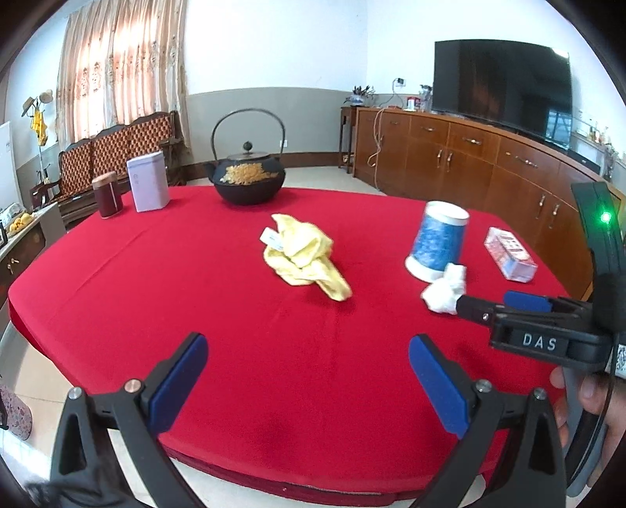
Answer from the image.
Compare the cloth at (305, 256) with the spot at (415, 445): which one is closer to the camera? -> the spot at (415, 445)
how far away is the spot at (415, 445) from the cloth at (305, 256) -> 7.8 in
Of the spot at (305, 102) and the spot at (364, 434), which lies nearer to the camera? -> the spot at (364, 434)
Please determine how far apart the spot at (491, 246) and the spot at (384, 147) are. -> 69.1 in
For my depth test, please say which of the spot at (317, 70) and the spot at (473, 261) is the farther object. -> the spot at (317, 70)
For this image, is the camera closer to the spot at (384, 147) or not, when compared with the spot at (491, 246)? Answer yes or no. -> no
